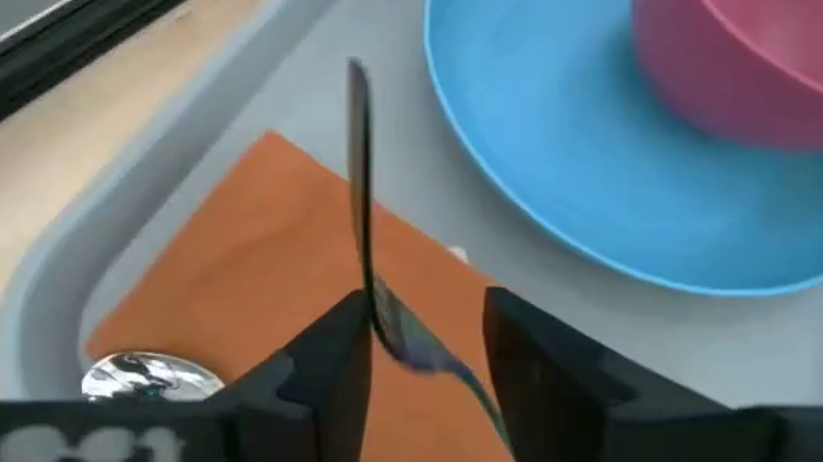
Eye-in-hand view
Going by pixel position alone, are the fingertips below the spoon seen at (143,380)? No.
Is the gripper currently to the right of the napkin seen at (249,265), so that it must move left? Yes.
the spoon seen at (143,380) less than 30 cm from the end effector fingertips Yes.
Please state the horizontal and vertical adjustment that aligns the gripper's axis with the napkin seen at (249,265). Left by 7.3 cm, down by 3.7 cm.
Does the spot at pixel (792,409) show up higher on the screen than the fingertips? No.
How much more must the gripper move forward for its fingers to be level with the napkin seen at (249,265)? 10.6 cm.
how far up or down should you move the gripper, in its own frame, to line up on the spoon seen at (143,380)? Down by 7.0 cm.
